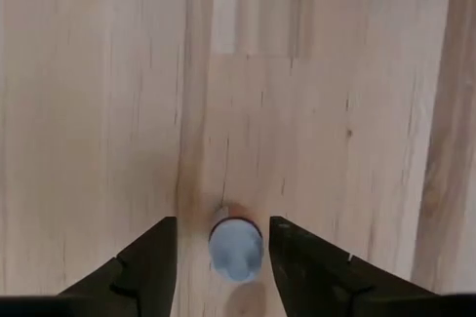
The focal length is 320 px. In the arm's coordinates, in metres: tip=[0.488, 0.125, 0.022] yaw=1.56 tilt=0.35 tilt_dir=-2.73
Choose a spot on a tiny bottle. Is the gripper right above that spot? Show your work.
Tiny bottle: at (234, 248)
Going straight down, the gripper lands at: (226, 228)
Gap right in the image ≈ 0.003 m
Gap up in the image ≈ -0.003 m
Image right, in the arm's axes = (cos(yaw), sin(yaw)) = (cos(1.56), sin(1.56)) = (0.011, 1.000)
Image up, in the arm's axes = (-sin(yaw), cos(yaw)) = (-1.000, 0.011)
Move = gap right × image right + gap up × image up = 0.003 × (0.011, 1.000) + (-0.003) × (-1.000, 0.011) = (0.003, 0.003) m
New position = tip + move = (0.488, 0.125) + (0.003, 0.003) = (0.491, 0.128) m
Distance to move = √(0.003² + 0.003²) = 0.004 m
Lined up (within 0.02 m)? 0.004 < 0.02, so yes
